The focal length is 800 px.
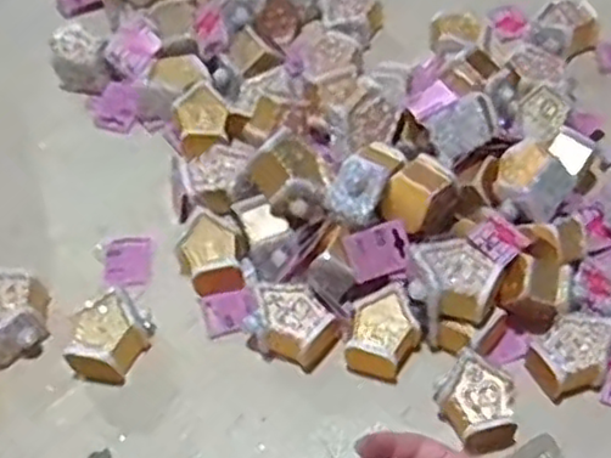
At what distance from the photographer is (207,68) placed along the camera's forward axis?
979 millimetres

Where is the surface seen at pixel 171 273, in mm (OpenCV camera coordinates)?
(-134, 49, 844)

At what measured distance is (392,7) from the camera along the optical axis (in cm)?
115.3

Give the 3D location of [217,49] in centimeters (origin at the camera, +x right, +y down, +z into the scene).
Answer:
(-9.3, -19.7, 96.7)

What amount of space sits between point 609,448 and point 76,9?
32.66 inches

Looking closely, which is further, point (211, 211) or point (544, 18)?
point (544, 18)

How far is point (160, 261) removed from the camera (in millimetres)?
854

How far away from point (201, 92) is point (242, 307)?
0.270m

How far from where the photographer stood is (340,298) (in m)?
0.787

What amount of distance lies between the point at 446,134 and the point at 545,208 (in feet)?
0.397

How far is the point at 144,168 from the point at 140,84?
9.3cm

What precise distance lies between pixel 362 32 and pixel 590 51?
28.1 centimetres

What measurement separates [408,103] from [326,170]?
10.5cm

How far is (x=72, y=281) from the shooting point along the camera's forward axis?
86.2 cm

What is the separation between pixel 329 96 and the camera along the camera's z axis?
0.843 meters

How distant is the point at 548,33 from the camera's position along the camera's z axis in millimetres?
972

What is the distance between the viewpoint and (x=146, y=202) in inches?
36.26

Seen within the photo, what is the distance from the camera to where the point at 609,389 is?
2.335ft

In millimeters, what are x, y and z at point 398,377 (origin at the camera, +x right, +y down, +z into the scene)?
(89, 141, 747)
